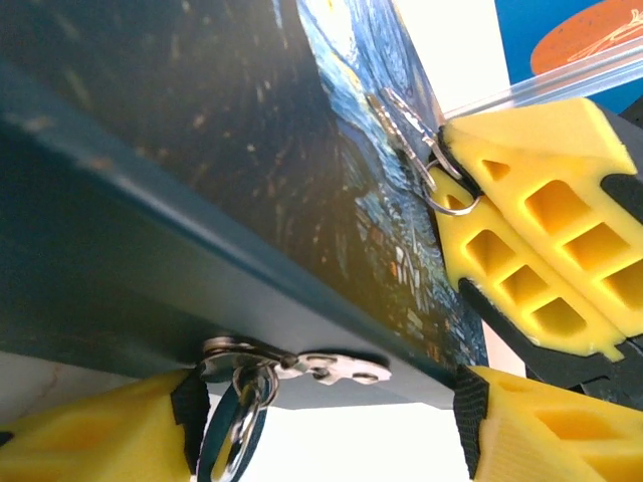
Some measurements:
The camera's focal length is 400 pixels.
What's the straight distance from pixel (28, 325) over to pixel (414, 228) in centimeters? Format: JSON
Answer:
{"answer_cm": 8.2}
closer to camera: pixel (576, 58) or pixel (370, 239)? Format: JSON
Answer:
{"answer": "pixel (370, 239)"}
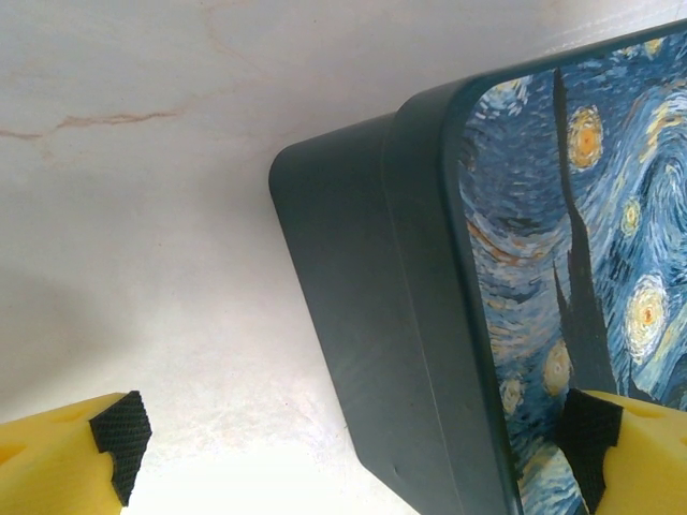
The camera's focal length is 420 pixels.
What's the straight distance from pixel (557, 44) over to pixel (330, 53) in centimeters? Format: JSON
Answer:
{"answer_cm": 12.4}
closer to camera: pixel (373, 284) or pixel (171, 439)? Format: JSON
Answer:
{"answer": "pixel (373, 284)"}
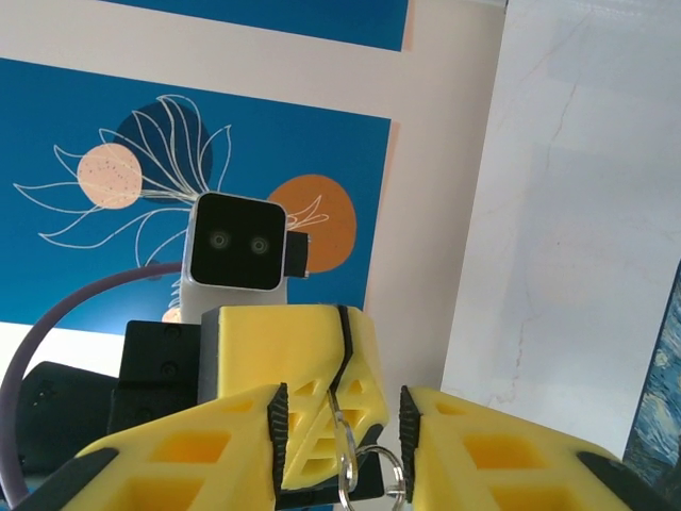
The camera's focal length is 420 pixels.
What's the straight distance from pixel (113, 44) over to pixel (83, 245) in centimeters? Format: JSON
Answer:
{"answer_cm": 31.6}
closer to camera: pixel (631, 418) or pixel (328, 345)? Format: JSON
Answer:
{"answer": "pixel (328, 345)"}
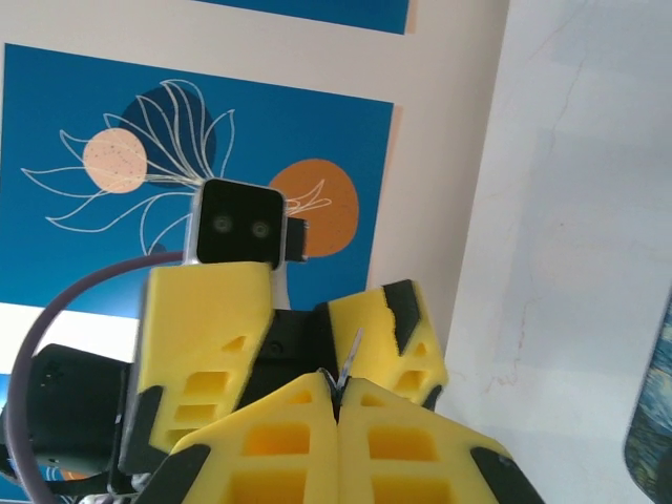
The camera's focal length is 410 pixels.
What's the straight distance from pixel (311, 453) over to pixel (520, 403) in centimeters? Format: JSON
Answer:
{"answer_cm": 42.3}
closer to camera: pixel (428, 297) or pixel (311, 453)? Format: JSON
Answer:
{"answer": "pixel (311, 453)"}
